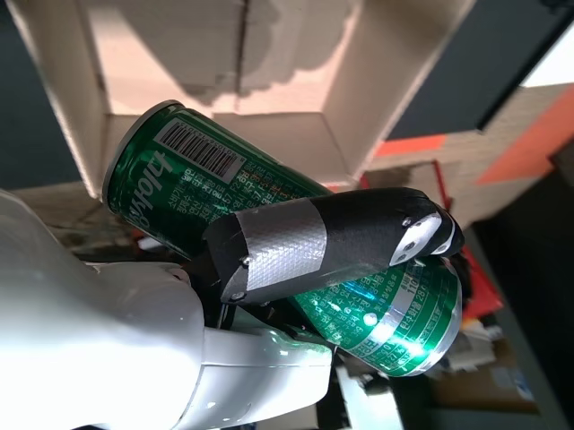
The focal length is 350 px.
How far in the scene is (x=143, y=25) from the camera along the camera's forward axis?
0.25 m

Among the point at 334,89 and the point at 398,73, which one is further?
the point at 334,89

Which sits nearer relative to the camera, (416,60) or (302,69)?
(416,60)

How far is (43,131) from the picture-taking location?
319 mm

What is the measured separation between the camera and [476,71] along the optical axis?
0.38 metres

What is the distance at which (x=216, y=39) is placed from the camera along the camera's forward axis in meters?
0.28

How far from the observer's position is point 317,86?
1.132 ft

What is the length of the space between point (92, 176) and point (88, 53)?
9.5 cm

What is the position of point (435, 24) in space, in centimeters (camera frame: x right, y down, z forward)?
(8.7, -11.5, 20.9)

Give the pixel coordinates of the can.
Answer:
(169, 193)

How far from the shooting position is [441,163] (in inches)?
83.30

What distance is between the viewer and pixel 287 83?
333mm

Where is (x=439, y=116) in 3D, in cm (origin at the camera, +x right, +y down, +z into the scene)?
(18.4, -12.5, 43.4)

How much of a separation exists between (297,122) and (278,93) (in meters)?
0.04

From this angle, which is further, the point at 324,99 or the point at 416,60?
the point at 324,99

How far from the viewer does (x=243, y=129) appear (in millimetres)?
345

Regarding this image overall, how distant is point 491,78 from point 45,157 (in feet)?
1.58

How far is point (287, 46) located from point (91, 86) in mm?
158
